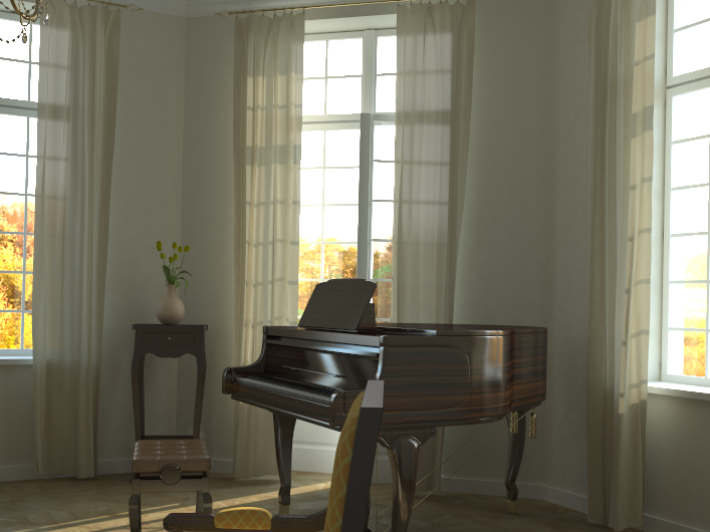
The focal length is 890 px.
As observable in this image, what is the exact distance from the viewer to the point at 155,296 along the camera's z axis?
681 cm

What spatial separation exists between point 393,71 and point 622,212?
7.78 feet

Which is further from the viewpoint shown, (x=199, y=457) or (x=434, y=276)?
(x=434, y=276)

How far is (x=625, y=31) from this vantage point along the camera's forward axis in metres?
5.23

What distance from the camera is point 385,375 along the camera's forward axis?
13.3 feet

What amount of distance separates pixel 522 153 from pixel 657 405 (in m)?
1.98

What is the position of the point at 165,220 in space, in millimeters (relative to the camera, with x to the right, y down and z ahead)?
(-1452, -348, 6862)

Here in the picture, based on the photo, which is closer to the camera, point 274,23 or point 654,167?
point 654,167

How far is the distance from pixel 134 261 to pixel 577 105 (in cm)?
341

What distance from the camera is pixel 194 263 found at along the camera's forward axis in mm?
6870

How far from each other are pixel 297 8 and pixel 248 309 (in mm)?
2212

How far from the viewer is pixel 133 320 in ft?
22.1

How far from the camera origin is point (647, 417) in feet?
17.1

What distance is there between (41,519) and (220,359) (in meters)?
1.92

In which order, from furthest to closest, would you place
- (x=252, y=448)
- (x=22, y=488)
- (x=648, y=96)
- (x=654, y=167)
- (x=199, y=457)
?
1. (x=252, y=448)
2. (x=22, y=488)
3. (x=654, y=167)
4. (x=648, y=96)
5. (x=199, y=457)

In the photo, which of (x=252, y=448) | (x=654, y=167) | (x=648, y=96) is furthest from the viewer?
(x=252, y=448)

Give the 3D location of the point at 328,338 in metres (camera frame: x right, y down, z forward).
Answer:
(-0.13, 0.38, 4.59)

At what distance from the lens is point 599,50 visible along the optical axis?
5431 millimetres

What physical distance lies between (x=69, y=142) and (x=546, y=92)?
3.37 metres

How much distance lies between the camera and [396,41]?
6.80 m

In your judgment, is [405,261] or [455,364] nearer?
[455,364]

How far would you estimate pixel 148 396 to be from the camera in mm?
6762

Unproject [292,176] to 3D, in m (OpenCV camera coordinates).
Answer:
(-0.45, -0.66, 6.54)
